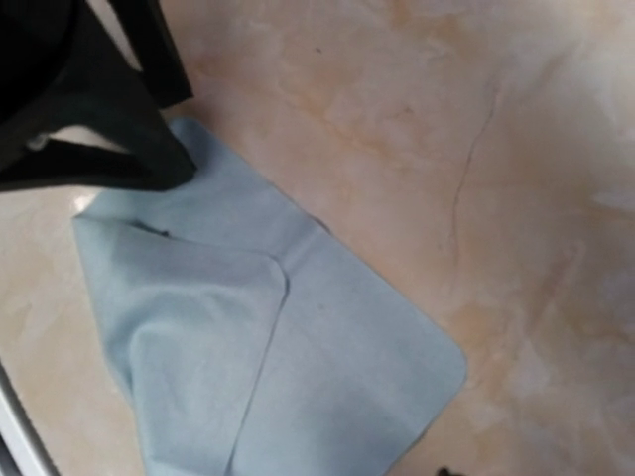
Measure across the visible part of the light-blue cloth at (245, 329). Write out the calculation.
Actual span ≈ 9.4 cm
Edges: (142, 449), (329, 233)
Span in pixels = √((329 − 142)² + (449 − 233)²) = 286 px
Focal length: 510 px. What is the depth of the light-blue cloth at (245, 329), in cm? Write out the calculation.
Distance = focal length × actual span ÷ span in pixels = 510 × 9.4 ÷ 286 = 16.8 cm
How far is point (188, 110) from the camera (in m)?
0.176
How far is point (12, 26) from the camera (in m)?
0.073
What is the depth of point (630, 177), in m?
0.153
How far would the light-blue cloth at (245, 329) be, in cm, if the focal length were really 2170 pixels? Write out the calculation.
Distance = focal length × actual span ÷ span in pixels = 2170 × 9.4 ÷ 286 = 71.3 cm
